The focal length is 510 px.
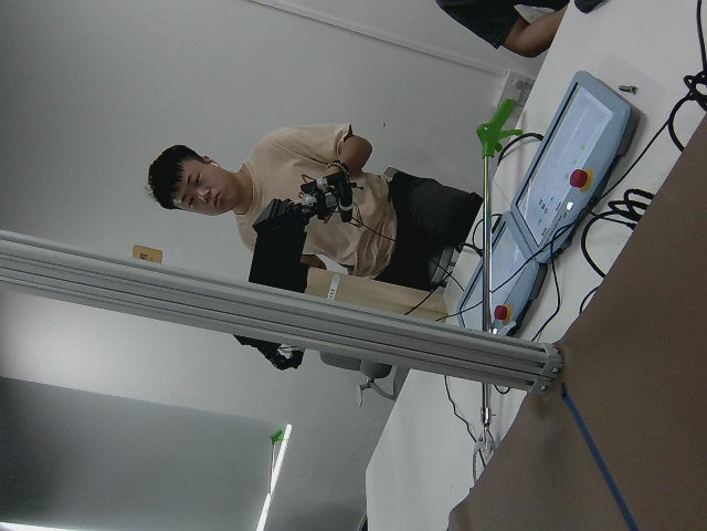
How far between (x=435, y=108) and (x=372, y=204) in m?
0.937

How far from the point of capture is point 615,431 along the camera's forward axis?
0.544 metres

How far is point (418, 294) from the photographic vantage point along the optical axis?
4.689 ft

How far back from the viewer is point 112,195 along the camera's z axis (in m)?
2.566

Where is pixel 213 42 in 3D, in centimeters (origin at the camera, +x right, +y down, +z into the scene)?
(-61.5, -96.4, 222.6)

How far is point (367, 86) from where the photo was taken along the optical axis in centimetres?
232.9

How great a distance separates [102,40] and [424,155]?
5.028ft

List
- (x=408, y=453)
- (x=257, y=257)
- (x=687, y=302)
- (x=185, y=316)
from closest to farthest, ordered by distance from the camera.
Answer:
(x=687, y=302)
(x=185, y=316)
(x=257, y=257)
(x=408, y=453)

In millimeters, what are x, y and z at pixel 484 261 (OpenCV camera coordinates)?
(270, -5, 1066)

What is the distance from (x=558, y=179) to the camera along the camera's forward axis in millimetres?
917

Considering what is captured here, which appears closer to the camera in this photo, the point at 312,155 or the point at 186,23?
the point at 312,155

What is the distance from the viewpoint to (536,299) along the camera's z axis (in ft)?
3.158

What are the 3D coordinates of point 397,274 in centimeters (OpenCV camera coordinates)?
(14.5, 3.8, 175.1)

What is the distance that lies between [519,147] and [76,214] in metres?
2.305

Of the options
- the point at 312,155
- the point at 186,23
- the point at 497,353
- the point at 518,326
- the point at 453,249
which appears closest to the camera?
the point at 497,353

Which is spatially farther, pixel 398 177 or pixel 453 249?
pixel 398 177

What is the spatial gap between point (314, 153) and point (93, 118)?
1.295m

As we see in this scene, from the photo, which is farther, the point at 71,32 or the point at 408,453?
the point at 71,32

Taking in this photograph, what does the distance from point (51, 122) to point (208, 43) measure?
0.850 metres

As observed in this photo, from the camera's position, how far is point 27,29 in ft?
7.202

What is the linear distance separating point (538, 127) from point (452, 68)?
1343 mm

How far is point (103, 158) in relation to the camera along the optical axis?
2.472 m

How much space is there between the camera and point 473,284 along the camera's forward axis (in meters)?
1.186
